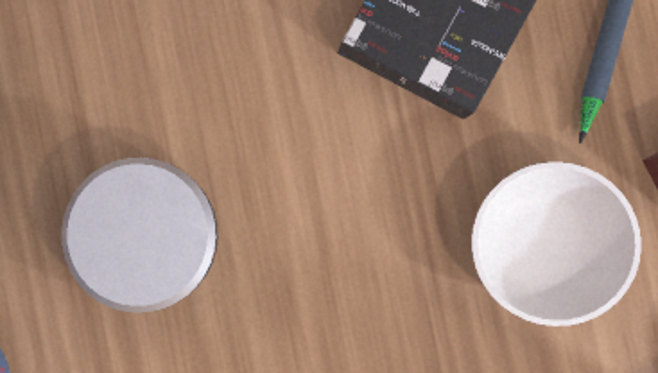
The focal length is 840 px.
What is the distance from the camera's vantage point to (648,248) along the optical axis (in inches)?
19.61

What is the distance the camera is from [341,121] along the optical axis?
489 mm

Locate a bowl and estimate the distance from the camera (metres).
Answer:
(556, 244), 0.490 metres

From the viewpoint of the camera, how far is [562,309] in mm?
475

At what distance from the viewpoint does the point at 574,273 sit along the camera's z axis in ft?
1.603
